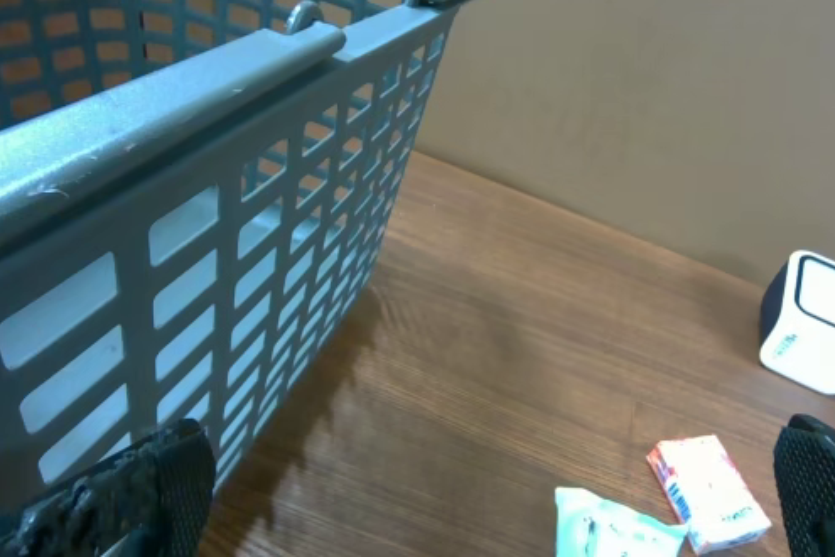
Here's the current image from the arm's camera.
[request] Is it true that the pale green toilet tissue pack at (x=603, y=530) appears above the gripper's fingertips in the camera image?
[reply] No
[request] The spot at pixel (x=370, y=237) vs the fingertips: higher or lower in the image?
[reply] Higher
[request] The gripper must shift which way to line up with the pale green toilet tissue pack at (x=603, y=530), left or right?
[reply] Right
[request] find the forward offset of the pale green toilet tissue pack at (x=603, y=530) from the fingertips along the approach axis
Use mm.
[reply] 151 mm
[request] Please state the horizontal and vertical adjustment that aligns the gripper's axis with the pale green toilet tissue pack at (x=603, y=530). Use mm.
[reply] Right 64 mm / down 223 mm
